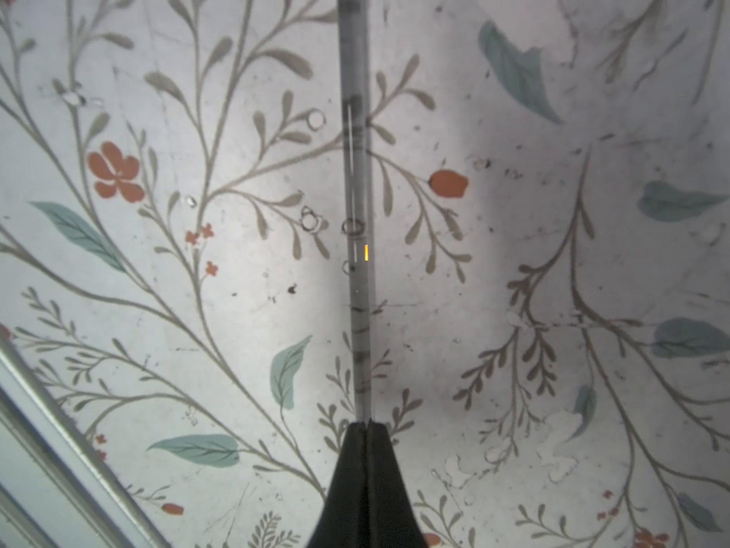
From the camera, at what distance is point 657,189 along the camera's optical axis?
3.46 inches

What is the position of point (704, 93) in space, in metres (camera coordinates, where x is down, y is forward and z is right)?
(-0.046, 0.081, 0.092)

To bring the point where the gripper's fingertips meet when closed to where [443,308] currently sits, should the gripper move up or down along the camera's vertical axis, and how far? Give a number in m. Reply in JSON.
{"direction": "up", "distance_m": 0.038}

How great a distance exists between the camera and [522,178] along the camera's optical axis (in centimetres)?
8.8

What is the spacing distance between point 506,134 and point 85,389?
0.160m

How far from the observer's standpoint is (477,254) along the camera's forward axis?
3.70 inches

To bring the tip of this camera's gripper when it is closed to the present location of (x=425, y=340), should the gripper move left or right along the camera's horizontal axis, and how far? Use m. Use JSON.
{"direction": "right", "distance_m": 0.020}

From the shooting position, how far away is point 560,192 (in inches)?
3.48

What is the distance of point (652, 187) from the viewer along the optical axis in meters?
0.088

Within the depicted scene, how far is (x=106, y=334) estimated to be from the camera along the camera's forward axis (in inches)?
4.09

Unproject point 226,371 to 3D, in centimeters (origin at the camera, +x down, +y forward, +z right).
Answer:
(3.1, 10.7, -4.8)

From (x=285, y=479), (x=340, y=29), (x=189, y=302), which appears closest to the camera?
(x=340, y=29)

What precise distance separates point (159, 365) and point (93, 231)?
45 millimetres

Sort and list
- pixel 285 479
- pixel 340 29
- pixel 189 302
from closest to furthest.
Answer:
1. pixel 340 29
2. pixel 189 302
3. pixel 285 479

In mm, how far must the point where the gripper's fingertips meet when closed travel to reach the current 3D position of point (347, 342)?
29

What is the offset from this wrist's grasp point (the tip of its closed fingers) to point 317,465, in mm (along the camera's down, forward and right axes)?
(20, 23, -18)

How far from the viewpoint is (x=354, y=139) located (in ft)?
0.280

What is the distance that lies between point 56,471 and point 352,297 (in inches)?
5.28

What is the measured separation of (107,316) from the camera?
4.01 inches

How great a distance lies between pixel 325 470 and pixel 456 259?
0.090 meters

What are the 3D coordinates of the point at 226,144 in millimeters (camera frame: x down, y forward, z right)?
(-34, 86, -39)

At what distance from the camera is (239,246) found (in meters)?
0.095

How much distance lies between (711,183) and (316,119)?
0.377 ft

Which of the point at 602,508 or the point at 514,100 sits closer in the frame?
the point at 514,100

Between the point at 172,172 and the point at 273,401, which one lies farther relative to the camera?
the point at 273,401

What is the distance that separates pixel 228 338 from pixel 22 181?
73 millimetres

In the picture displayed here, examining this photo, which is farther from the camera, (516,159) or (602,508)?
(602,508)
